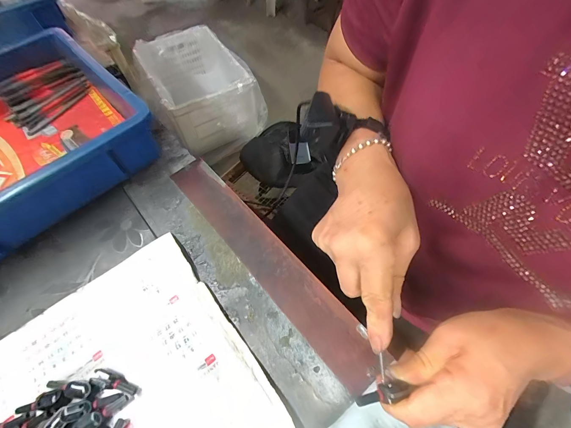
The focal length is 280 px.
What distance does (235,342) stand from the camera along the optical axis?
0.874ft

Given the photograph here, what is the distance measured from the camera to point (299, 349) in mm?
264

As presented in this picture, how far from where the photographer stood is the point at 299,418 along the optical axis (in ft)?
0.776

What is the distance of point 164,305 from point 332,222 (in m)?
0.193

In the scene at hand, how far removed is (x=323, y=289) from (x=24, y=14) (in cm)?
70.2

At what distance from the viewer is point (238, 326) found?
0.912 feet

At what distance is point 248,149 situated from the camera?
32.61 inches

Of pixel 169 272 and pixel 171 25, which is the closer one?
pixel 169 272

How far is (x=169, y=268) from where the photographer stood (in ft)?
0.997

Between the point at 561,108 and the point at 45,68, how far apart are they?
2.074 feet

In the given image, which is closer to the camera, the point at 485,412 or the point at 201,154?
the point at 485,412

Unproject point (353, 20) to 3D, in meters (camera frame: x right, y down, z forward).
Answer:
(0.065, -0.185, 0.269)

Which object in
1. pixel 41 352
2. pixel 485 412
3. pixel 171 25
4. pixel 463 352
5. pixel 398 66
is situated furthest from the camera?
pixel 171 25

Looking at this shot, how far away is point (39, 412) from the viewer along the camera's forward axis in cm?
24.2

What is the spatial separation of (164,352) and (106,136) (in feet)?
0.760

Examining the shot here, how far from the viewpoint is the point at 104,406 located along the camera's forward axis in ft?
0.802

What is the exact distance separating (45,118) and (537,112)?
1.941 ft

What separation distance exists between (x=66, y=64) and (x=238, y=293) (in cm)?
46.9

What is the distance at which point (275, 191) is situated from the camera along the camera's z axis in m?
0.766

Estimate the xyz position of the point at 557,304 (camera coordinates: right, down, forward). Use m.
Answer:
(0.188, 0.063, 0.194)

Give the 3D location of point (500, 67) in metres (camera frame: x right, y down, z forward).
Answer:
(0.132, -0.089, 0.172)

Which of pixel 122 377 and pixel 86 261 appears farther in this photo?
pixel 86 261

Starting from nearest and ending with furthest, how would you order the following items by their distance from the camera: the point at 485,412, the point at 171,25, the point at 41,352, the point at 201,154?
1. the point at 485,412
2. the point at 41,352
3. the point at 201,154
4. the point at 171,25
